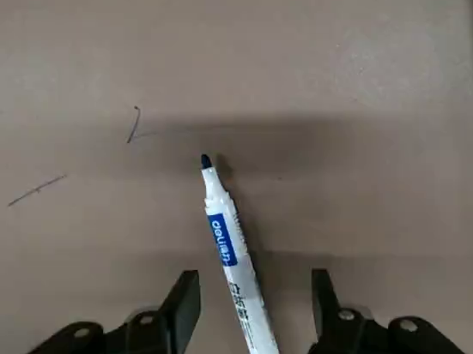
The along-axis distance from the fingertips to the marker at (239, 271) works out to 1.4 centimetres.
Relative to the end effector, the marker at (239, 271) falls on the left.
